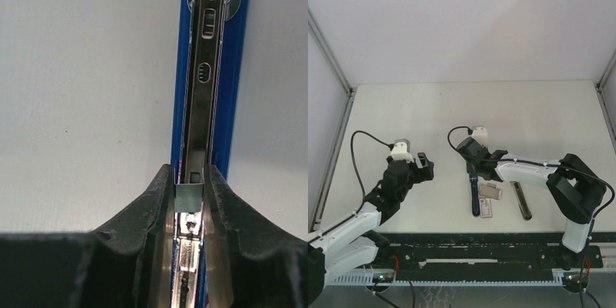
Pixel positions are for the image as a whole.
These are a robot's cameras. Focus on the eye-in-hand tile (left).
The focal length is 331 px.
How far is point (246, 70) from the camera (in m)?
0.18
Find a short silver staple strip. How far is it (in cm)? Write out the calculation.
Position in the image: (189, 196)
Edge pixels: (188, 183), (188, 212)
Size in the image = 212 - 183 = 29 px
Real size: about 1.3 cm
Distance from the camera = focal length * real size / size in the image = 331 * 1.3 / 29 = 14.8 cm
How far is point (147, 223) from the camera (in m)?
0.08
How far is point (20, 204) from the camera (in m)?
0.21
